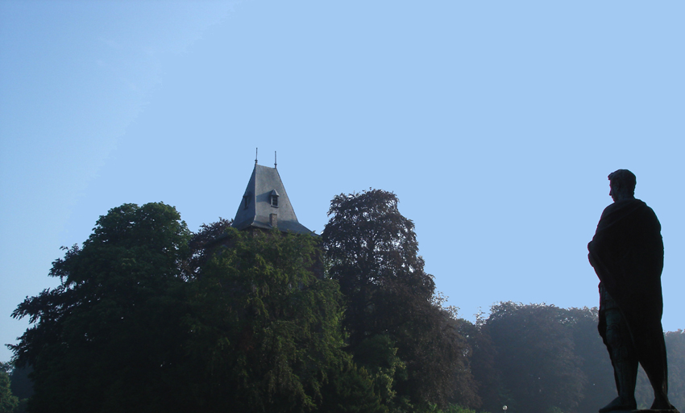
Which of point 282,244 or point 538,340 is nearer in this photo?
point 282,244

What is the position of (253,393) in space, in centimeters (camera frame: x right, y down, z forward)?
(-398, 833, 2558)

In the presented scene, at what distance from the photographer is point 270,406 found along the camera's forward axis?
26750mm

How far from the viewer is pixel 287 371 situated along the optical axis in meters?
26.4

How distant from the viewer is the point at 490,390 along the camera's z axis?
55031 mm

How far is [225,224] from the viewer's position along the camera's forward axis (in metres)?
48.7

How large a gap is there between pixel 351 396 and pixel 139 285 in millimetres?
14906

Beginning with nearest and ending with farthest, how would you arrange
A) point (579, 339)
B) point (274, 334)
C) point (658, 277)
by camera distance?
point (658, 277) → point (274, 334) → point (579, 339)

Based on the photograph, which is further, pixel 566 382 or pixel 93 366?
pixel 566 382

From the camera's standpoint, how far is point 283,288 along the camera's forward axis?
29500mm

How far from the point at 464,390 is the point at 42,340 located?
2975 centimetres

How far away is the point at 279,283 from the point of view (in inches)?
1155

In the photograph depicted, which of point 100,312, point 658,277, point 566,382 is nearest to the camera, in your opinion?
point 658,277

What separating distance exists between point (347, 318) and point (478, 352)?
25.1 m

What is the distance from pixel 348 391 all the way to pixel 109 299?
48.2 feet

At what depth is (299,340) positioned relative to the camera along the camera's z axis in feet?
96.1

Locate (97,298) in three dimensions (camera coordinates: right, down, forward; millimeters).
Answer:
(-14765, 5570, 34562)

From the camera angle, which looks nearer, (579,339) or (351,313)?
(351,313)

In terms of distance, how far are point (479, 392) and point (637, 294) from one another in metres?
53.1

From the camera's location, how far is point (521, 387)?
195ft

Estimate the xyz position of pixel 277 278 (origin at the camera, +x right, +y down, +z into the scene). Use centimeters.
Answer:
(-329, 366, 2905)

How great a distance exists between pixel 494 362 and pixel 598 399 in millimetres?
16830

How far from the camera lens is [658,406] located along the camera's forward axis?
5.30m
